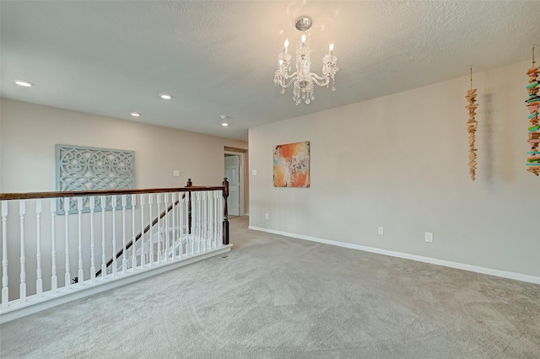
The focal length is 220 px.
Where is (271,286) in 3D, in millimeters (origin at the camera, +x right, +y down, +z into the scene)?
(13, 1107, 2330)

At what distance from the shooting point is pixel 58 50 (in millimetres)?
2082

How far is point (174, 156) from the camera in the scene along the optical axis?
520 centimetres

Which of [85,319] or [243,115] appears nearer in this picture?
[85,319]

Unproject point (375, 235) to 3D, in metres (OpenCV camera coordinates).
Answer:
(1.59, 0.85, 3.39)

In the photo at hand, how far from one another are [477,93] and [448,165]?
2.84ft

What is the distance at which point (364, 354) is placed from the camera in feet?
4.69

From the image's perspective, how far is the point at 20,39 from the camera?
190cm

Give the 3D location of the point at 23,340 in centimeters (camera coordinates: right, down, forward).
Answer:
(-171, 112, 156)

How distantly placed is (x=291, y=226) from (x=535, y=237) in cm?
314

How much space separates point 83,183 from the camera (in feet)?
12.7

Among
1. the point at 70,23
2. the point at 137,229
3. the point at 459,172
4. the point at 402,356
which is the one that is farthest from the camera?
the point at 137,229

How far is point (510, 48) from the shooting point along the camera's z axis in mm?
2102

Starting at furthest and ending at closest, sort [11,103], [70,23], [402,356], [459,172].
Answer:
1. [11,103]
2. [459,172]
3. [70,23]
4. [402,356]

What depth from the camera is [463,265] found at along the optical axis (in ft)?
8.90

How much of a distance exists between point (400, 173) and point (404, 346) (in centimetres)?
227

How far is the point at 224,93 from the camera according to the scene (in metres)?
3.12

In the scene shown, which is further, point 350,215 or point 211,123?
point 211,123

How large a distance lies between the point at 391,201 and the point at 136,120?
482 cm

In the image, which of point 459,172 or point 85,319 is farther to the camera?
point 459,172

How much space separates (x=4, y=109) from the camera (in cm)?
323

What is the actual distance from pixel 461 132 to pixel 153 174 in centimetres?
530

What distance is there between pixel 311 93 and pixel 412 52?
102cm
